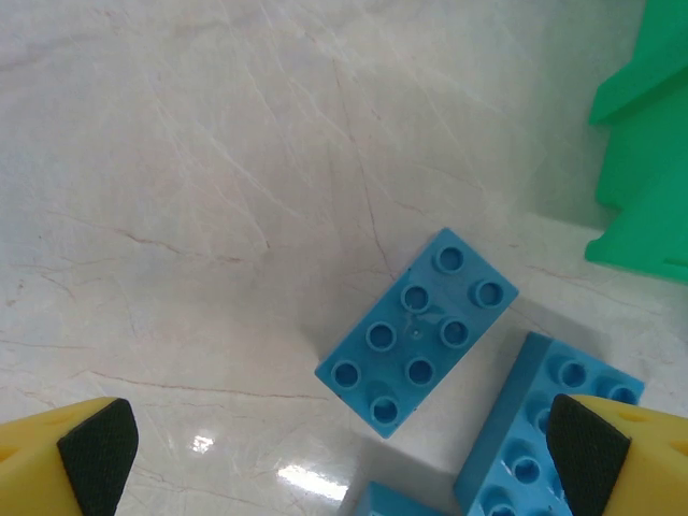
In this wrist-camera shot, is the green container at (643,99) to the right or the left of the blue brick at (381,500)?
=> right
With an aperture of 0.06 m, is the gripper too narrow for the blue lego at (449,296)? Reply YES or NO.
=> NO.
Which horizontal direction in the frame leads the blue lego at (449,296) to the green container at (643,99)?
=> right
